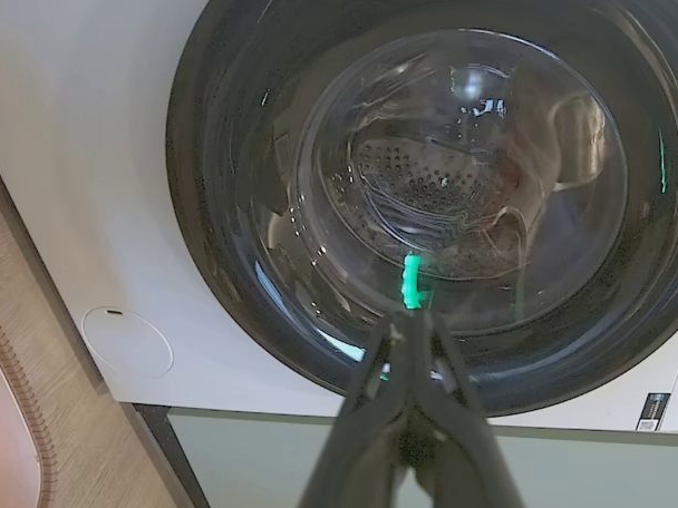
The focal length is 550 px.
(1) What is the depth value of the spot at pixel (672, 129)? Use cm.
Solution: That's 37.5 cm.
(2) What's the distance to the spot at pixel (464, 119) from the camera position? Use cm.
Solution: 45.6 cm from the camera.
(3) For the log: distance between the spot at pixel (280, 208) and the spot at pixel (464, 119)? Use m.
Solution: The distance is about 0.180 m.
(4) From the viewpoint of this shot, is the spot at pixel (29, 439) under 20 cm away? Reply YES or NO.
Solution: NO
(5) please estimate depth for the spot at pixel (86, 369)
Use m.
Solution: Looks like 0.756 m.
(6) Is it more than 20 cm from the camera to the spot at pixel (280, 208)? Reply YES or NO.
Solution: YES
